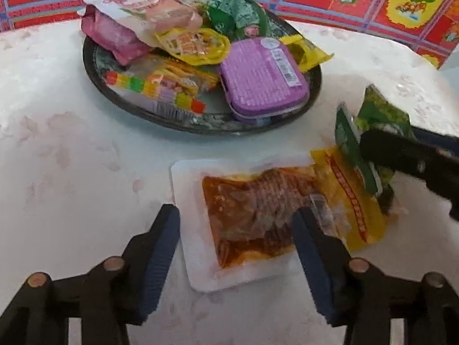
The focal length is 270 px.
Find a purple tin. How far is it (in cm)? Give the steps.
Position in the image: (264, 78)
Edges: (223, 87), (298, 67)
Size in pixels = sqrt((298 - 223)^2 + (87 - 67)^2) = 78 px
True size ≈ 4.7 cm
Depth = focal length * true size / size in pixels = 270 * 4.7 / 78 = 16.3 cm
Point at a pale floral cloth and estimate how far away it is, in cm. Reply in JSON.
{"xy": [2, 172], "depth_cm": 11.2}
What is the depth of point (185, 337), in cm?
9.5
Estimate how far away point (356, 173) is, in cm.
15.1
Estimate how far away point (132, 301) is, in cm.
6.4
